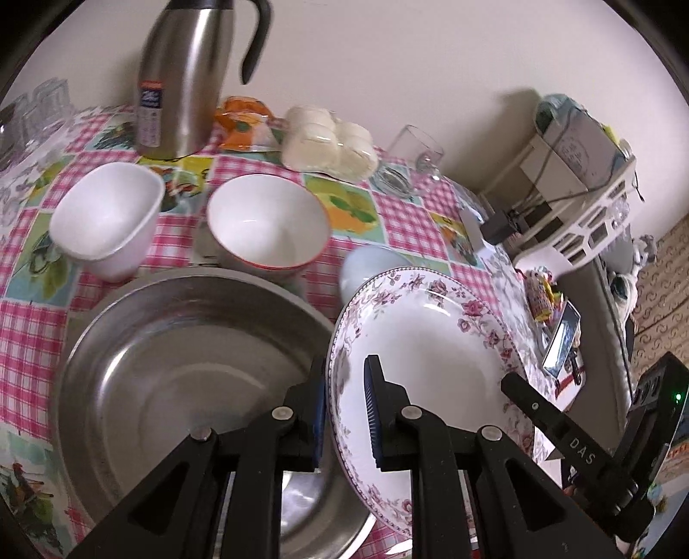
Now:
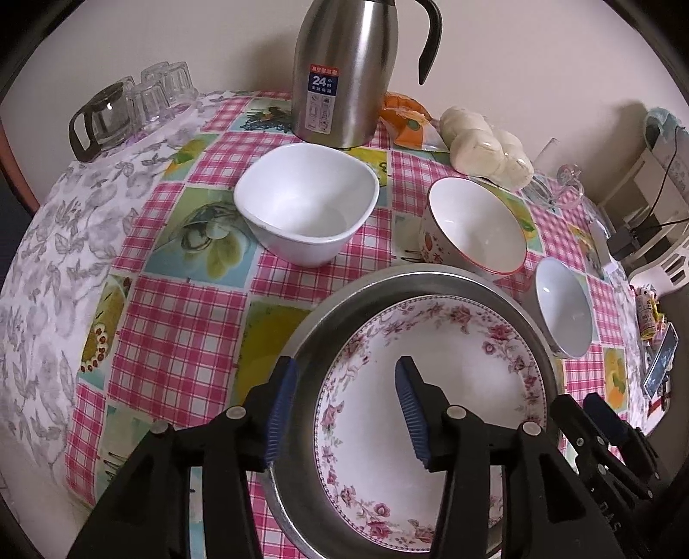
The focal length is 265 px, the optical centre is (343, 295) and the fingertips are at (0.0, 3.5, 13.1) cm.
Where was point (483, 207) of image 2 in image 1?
[288, 200]
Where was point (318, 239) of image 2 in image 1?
[94, 253]
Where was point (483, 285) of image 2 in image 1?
[242, 281]
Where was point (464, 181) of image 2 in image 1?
[264, 177]
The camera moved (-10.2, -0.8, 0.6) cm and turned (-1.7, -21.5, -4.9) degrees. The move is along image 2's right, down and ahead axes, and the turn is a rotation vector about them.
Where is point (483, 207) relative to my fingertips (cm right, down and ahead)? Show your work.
Match in image 1: (288, 200)
Lens distortion: too large to triangulate
Depth by eye: about 25.0 cm
Right of the camera: about 15.4 cm
Down from the camera: about -9.7 cm
From the fingertips = (right, down, depth) - fingertips = (15.4, -9.7, 25.0) - (0.0, 3.5, 13.1) = (15.4, -13.2, 11.9) cm
Would closing now pinch that exact spot? no
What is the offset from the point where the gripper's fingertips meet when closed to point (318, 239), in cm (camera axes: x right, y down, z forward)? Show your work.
Match in image 1: (94, 253)
Lens distortion: too large to triangulate
Depth by eye: about 17.6 cm
Right of the camera = (x - centre x) * depth / focal length = (318 - 343) * 17.6 / 265 = -1.7 cm
Down from the camera = (y - centre y) * depth / focal length = (239 - 295) * 17.6 / 265 = -3.7 cm
From the fingertips = (right, down, depth) - fingertips = (-1.7, -3.7, 17.6) - (0.0, 3.5, 13.1) = (-1.7, -7.2, 4.5) cm
Would closing now pinch that exact spot? no
